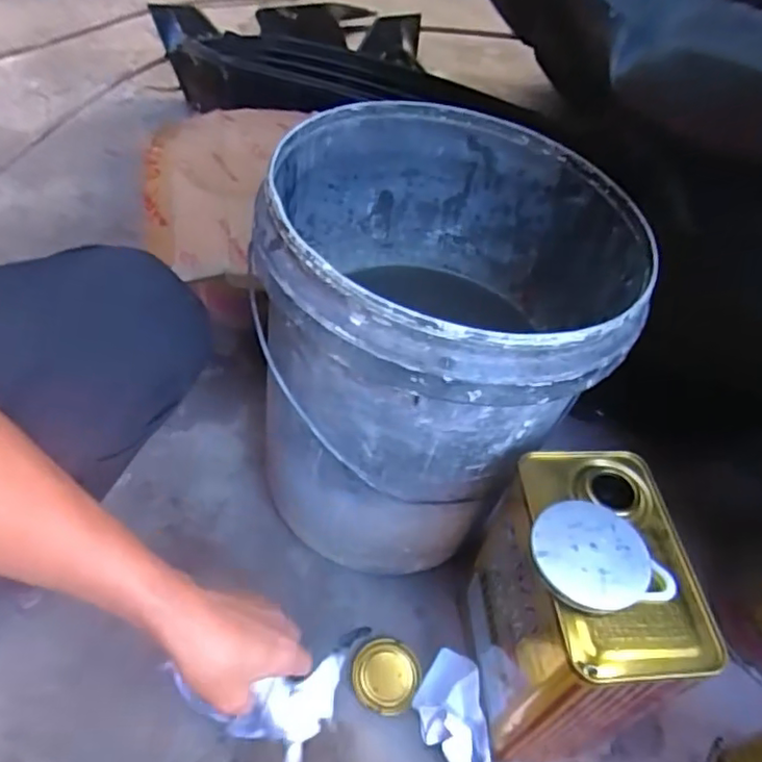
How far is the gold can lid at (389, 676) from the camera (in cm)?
59.4
